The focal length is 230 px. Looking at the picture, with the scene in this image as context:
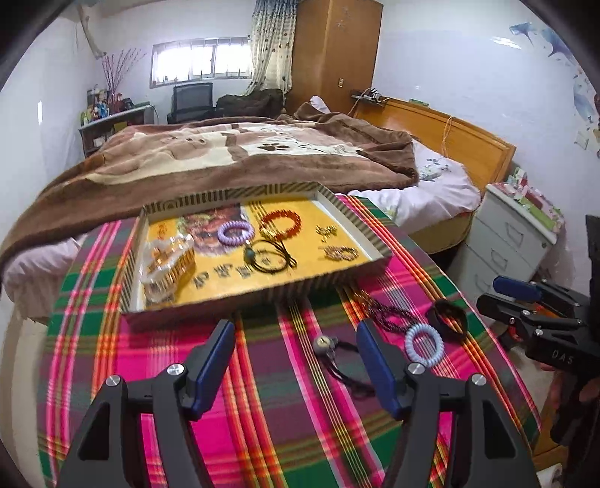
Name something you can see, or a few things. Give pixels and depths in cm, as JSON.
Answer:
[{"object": "desk", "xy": [263, 413], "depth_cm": 16.1}]

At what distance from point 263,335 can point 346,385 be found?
9.4 cm

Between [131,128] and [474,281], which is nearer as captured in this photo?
[474,281]

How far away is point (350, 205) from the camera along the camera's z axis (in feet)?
1.49

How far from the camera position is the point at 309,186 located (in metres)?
0.43

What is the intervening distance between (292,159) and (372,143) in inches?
27.23

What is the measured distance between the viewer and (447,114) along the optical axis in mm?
1045

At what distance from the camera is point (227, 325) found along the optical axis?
0.364ft

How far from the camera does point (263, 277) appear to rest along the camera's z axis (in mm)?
273

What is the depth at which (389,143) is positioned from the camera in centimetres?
102.2

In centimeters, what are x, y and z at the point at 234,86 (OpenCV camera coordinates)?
(-68.3, -191.1, 188.7)

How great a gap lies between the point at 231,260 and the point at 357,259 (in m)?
0.17

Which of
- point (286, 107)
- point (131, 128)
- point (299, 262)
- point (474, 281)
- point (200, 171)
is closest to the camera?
point (299, 262)

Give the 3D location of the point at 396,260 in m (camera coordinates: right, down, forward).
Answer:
(0.152, -0.004, 0.333)

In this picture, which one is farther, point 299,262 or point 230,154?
point 230,154

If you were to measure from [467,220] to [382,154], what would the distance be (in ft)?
1.70

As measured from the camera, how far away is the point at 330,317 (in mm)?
245

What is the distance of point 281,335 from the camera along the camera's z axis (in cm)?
22.2
